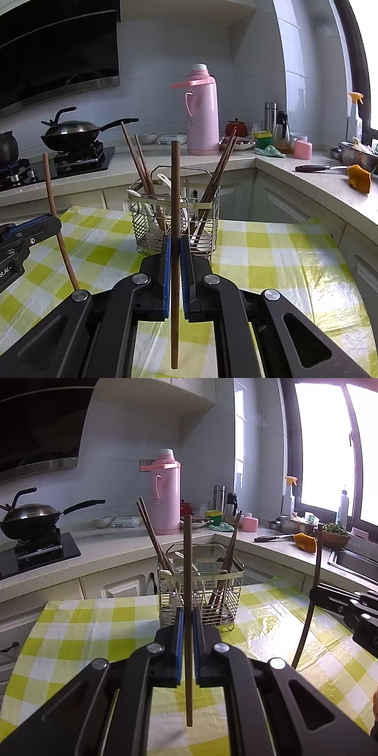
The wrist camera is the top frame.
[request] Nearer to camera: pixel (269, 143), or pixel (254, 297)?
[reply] Pixel (254, 297).
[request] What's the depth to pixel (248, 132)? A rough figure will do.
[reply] 43 inches.
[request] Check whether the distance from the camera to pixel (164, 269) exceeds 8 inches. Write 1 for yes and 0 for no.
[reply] 0
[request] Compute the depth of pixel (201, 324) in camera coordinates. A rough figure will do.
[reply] 9 inches.
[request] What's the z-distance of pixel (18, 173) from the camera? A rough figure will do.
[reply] 22 inches.
